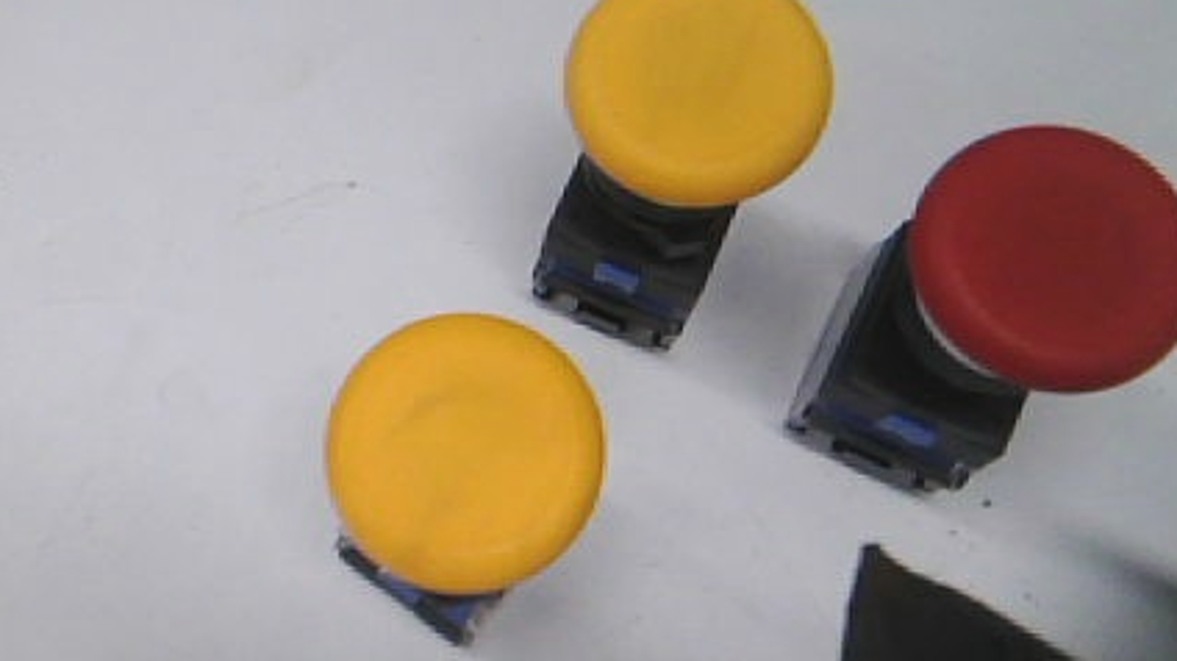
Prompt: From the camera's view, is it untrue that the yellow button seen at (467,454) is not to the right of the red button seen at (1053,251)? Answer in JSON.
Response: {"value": "no"}

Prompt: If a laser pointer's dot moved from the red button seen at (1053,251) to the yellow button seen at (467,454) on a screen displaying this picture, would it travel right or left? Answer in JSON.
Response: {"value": "left"}

